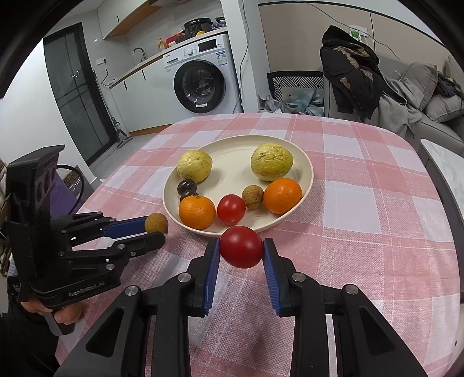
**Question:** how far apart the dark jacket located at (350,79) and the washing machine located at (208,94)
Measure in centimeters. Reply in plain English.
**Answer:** From the dark jacket located at (350,79) to the washing machine located at (208,94) it is 112 centimeters.

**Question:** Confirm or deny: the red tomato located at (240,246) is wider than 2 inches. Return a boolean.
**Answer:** false

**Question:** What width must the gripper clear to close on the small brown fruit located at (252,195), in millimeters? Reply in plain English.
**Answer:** To fit around the small brown fruit located at (252,195), the fingers should spread 23 millimeters.

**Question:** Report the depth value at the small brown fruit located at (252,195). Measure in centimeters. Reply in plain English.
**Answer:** Along the camera's viewing axis, the small brown fruit located at (252,195) is 19 centimeters out.

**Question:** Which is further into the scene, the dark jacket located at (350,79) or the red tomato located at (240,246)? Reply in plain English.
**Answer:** Ranking the dark jacket located at (350,79) and the red tomato located at (240,246) by depth, the farther comes out as the dark jacket.

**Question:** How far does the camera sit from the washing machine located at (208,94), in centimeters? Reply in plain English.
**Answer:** From the lens, the washing machine located at (208,94) is about 130 centimeters away.

